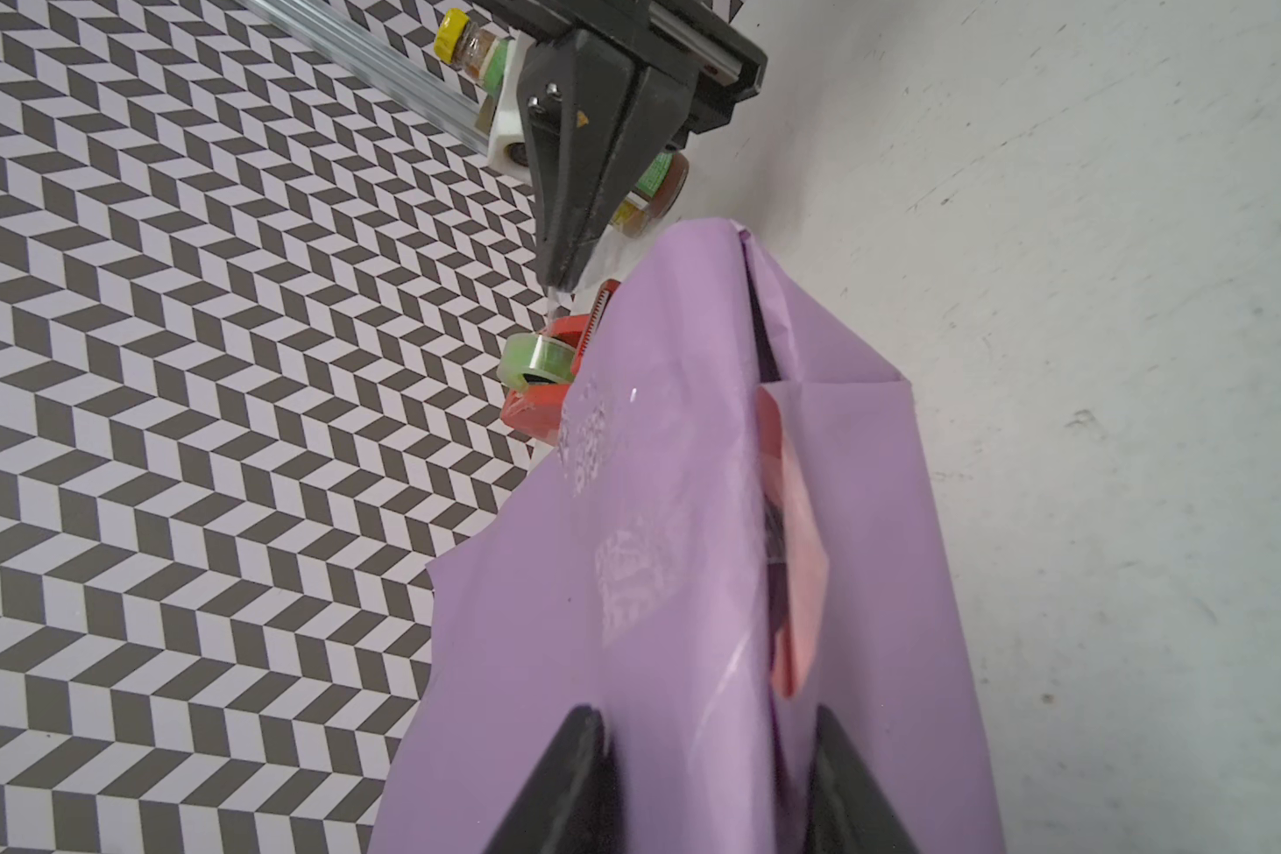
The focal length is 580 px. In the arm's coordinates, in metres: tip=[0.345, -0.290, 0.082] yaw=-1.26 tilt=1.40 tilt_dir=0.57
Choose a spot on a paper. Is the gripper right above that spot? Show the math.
Paper: at (650, 646)
Spot straight below the gripper: (676, 726)
Error right in the image ~ 0.009 m (measured parallel to the ground, though from here the point appears left of the landing spot)
Error up in the image ~ 0.006 m
Image right, in the arm's axes = (cos(yaw), sin(yaw)) = (cos(-1.26), sin(-1.26)) = (0.306, -0.952)
Image up, in the arm's axes = (-sin(yaw), cos(yaw)) = (0.952, 0.306)
Move = error right * image right + error up * image up = 0.009 * (0.306, -0.952) + 0.006 * (0.952, 0.306) = (0.008, -0.007) m
New position = tip + move = (0.345, -0.290) + (0.008, -0.007) = (0.353, -0.297) m
Distance to move = sqrt(0.008**2 + (-0.007)**2) = 0.011 m
Lined up (within 0.02 m)? 0.011 < 0.02, so yes
